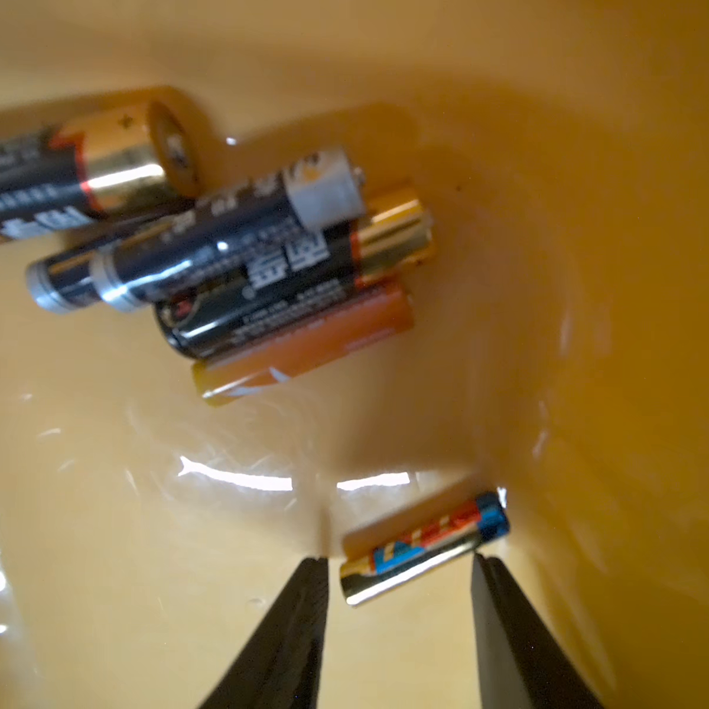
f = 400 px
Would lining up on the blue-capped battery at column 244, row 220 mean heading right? no
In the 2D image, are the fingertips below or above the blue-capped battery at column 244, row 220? below
